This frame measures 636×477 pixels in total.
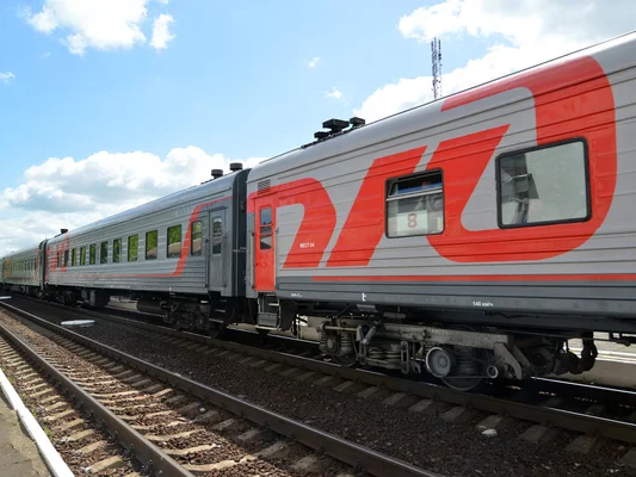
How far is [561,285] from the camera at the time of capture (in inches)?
166

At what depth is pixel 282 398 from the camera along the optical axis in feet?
21.0

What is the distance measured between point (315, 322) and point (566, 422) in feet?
12.3

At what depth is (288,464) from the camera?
171 inches

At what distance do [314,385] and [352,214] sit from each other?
2.54 m

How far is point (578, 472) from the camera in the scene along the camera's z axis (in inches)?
156

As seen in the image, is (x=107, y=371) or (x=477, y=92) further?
(x=107, y=371)

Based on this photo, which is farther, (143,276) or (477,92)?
(143,276)

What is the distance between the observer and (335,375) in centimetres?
706

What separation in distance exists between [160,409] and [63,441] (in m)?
1.25

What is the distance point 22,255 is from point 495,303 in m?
35.4

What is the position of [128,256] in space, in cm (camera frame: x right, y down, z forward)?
(-560, 55, 1403)

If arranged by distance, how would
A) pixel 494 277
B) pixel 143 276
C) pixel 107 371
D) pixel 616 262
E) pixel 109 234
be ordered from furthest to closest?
pixel 109 234 → pixel 143 276 → pixel 107 371 → pixel 494 277 → pixel 616 262

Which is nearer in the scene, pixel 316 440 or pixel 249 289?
pixel 316 440

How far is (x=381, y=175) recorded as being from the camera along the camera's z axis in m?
5.89

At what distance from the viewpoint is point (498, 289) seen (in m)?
4.67

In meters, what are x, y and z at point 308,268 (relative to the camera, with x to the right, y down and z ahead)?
(-0.14, 0.44, 7.01)

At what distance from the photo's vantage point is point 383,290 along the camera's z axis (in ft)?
19.0

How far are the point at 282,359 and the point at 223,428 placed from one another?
2.92 metres

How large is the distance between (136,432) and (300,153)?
4494mm

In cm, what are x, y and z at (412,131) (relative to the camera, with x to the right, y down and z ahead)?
(108, -123, 558)

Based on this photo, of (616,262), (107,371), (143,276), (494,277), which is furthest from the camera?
(143,276)

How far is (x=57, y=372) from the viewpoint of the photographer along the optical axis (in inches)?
309
